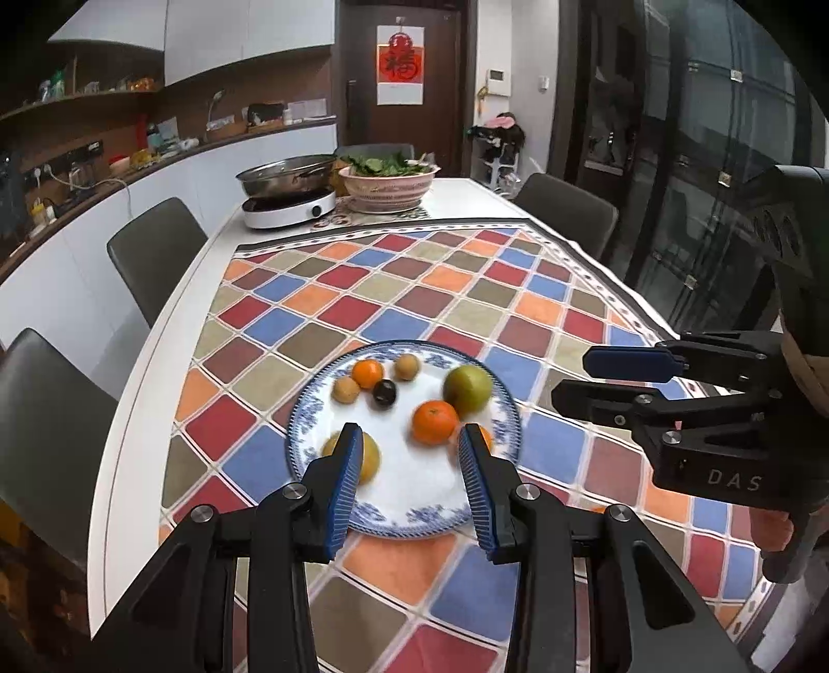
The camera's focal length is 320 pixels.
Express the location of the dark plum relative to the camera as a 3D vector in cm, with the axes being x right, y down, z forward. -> [-2.5, 4.0, 30.4]
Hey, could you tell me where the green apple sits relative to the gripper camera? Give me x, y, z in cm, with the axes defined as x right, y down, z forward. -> [5.1, 3.3, 28.1]
